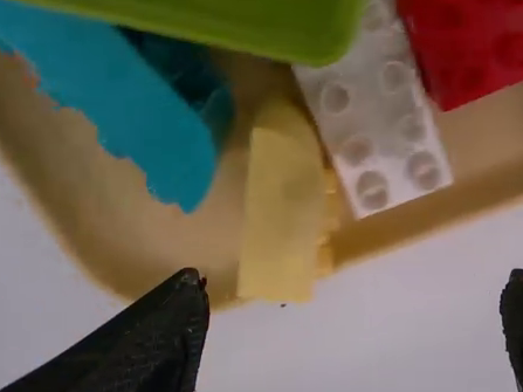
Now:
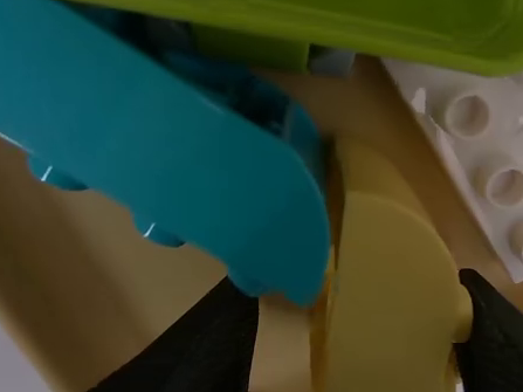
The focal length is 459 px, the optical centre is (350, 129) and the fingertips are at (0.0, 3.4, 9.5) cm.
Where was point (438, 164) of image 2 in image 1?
[320, 131]
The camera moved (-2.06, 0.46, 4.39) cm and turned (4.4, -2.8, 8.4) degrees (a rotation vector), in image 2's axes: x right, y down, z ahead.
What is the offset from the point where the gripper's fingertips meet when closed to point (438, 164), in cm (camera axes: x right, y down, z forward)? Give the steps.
Same point in image 1: (320, 131)
Lens distortion: small
Without the rotation = (320, 131) rotated by (-4.4, 2.8, -8.4) degrees = (346, 169)
Disparity in x = 346 - 438 = -92 px
Pixels from centre = 346 - 350 = -4 px
Depth = (focal length * move right - pixels from centre * move ahead) / disparity = (459 * (-2.06) - (-4) * 4.39) / (-92) = (-945.54 - (-17.56)) / (-92) = -927.98 / (-92) = 10.1 cm
Right of the camera = (x - centre x) * depth / focal length = (438 - 350) * 10.1 / 459 = 1.9 cm
Down from the camera = (y - centre y) * depth / focal length = (164 - 129) * 10.1 / 459 = 0.8 cm
From the fingertips = (right, down, depth) - fingertips = (1.9, 0.8, 10.1) - (0.0, 3.4, 9.5) = (1.9, -2.6, 0.6) cm
Would closing now pinch that exact spot? no
